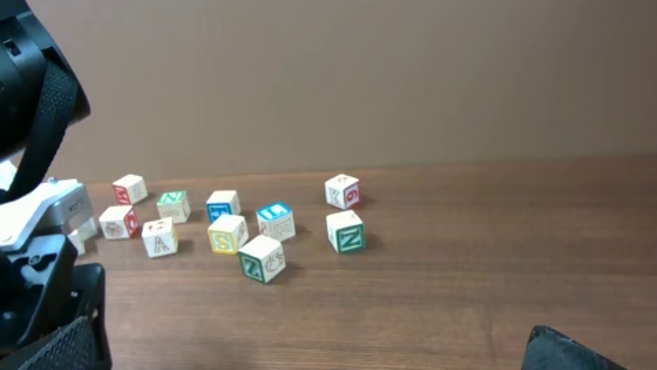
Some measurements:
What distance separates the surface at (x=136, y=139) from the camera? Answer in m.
0.656
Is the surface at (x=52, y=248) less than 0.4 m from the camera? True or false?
true
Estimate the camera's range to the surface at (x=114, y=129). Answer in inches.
25.7
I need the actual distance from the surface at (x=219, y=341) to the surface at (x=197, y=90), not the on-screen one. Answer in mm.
379
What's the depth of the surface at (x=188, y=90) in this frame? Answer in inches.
24.2
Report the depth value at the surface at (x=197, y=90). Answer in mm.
614
